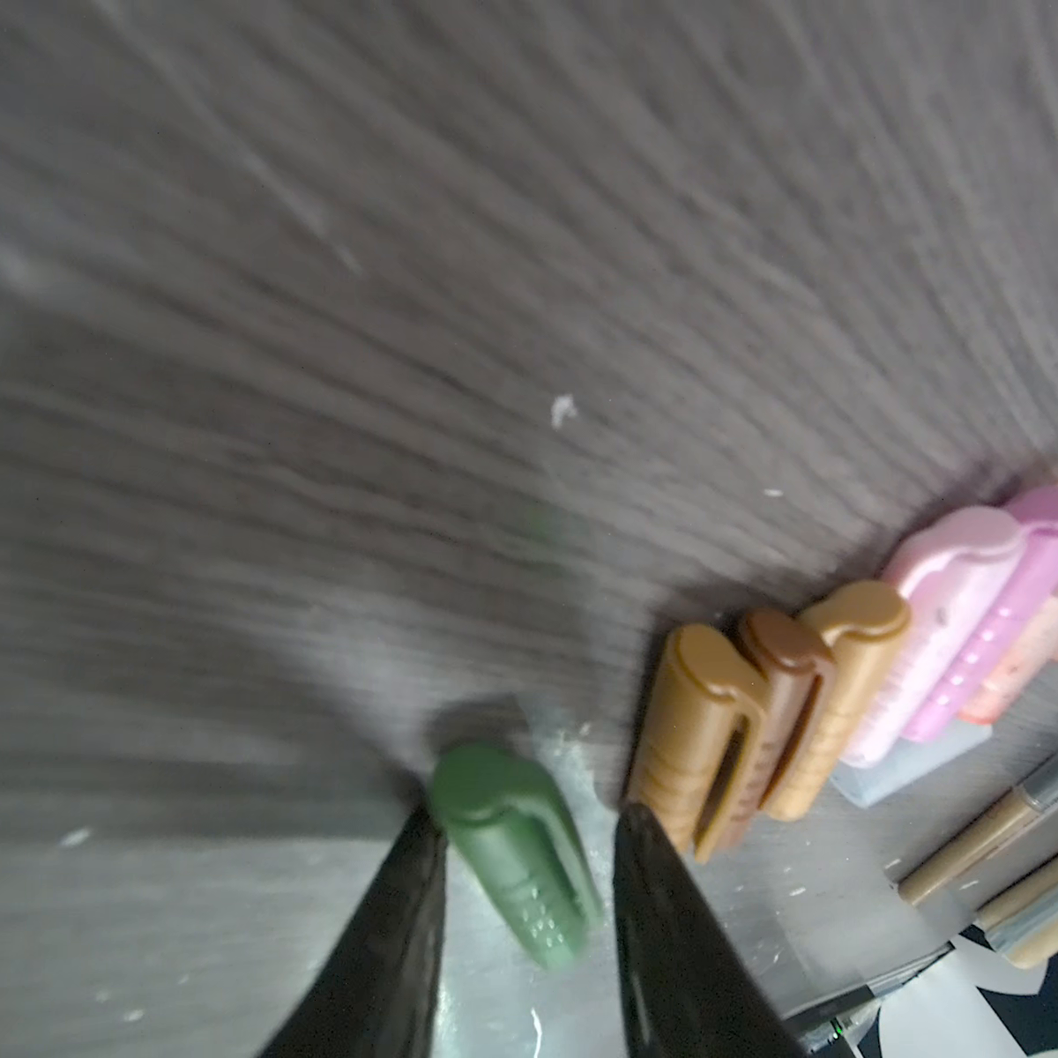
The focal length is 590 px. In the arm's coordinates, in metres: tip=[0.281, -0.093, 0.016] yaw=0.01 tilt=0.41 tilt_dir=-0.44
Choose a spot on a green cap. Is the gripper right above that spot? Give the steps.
Green cap: pixel (495, 802)
Spot straight below the gripper: (521, 847)
Gap right in the image: about -0.004 m
Gap up in the image: about 0.015 m
Image right, in the arm's axes = (cos(yaw), sin(yaw)) = (cos(0.01), sin(0.01)) = (1.000, 0.010)
Image up, in the arm's axes = (-sin(yaw), cos(yaw)) = (-0.010, 1.000)
Move = gap right * image right + gap up * image up = -0.004 * (1.000, 0.010) + 0.015 * (-0.010, 1.000) = (-0.004, 0.015) m
Goal = tip + move = (0.281, -0.093) + (-0.004, 0.015) = (0.277, -0.078) m
Length of the move = sqrt((-0.004)^2 + 0.015^2) = 0.016 m
Lined up (within 0.02 m)? 0.016 < 0.02, so yes
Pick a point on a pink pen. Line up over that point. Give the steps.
Pink pen: pixel (1054, 516)
Spot straight below the gripper: (521, 847)
Gap right in the image: about 0.095 m
Gap up in the image: about 0.036 m
Image right, in the arm's axes = (cos(yaw), sin(yaw)) = (cos(0.01), sin(0.01)) = (1.000, 0.010)
Image up, in the arm's axes = (-sin(yaw), cos(yaw)) = (-0.010, 1.000)
Move = gap right * image right + gap up * image up = 0.095 * (1.000, 0.010) + 0.036 * (-0.010, 1.000) = (0.095, 0.037) m
Goal = tip + move = (0.281, -0.093) + (0.095, 0.037) = (0.376, -0.056) m
Length of the move = sqrt(0.095^2 + 0.037^2) = 0.102 m
Lined up to begin with (within 0.02 m)? 0.102 >= 0.02, so no
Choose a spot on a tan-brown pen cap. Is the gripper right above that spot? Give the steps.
Tan-brown pen cap: pixel (707, 689)
Spot straight below the gripper: (521, 847)
Gap right in the image: about 0.026 m
Gap up in the image: about 0.028 m
Image right, in the arm's axes = (cos(yaw), sin(yaw)) = (cos(0.01), sin(0.01)) = (1.000, 0.010)
Image up, in the arm's axes = (-sin(yaw), cos(yaw)) = (-0.010, 1.000)
Move = gap right * image right + gap up * image up = 0.026 * (1.000, 0.010) + 0.028 * (-0.010, 1.000) = (0.026, 0.028) m
Goal = tip + move = (0.281, -0.093) + (0.026, 0.028) = (0.307, -0.065) m
Length of the move = sqrt(0.026^2 + 0.028^2) = 0.038 m
Lined up (within 0.02 m)? 0.038 >= 0.02, so no
